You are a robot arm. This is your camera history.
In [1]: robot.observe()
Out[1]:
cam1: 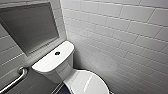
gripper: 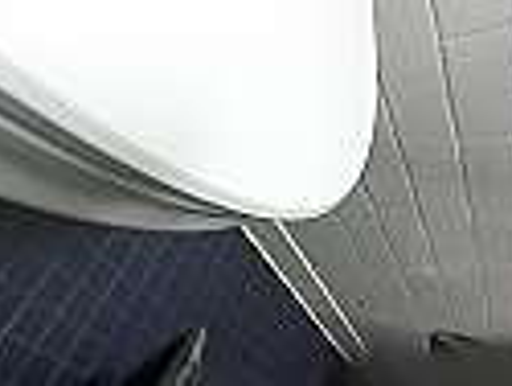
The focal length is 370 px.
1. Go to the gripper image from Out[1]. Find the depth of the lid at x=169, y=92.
Approx. 136 millimeters.
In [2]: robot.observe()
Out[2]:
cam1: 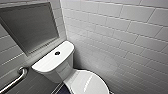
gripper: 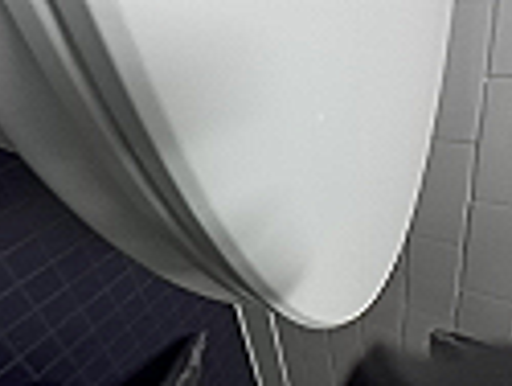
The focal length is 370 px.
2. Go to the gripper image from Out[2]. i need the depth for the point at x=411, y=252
Approx. 554 millimeters.
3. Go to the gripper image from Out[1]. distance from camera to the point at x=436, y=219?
Approx. 635 millimeters.
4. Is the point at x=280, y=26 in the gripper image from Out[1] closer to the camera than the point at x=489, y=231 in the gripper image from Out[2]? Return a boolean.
True
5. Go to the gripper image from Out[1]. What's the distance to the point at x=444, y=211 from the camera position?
Approx. 614 millimeters.
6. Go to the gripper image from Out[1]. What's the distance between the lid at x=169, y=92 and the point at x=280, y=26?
Approx. 95 millimeters.
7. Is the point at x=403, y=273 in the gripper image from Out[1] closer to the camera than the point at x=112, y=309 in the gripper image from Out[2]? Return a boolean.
False
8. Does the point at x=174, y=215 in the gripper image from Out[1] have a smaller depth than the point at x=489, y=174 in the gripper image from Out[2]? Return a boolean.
True
